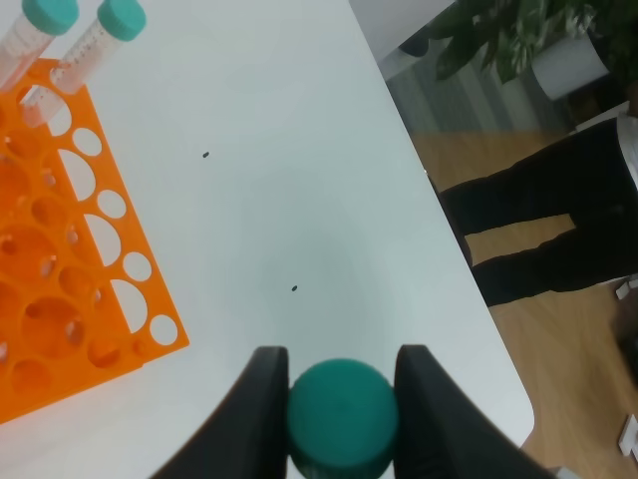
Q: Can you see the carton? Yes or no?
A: no
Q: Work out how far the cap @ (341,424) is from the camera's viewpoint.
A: 106 millimetres
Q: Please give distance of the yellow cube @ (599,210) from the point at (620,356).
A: no yellow cube in view
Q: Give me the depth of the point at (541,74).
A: 4060 millimetres
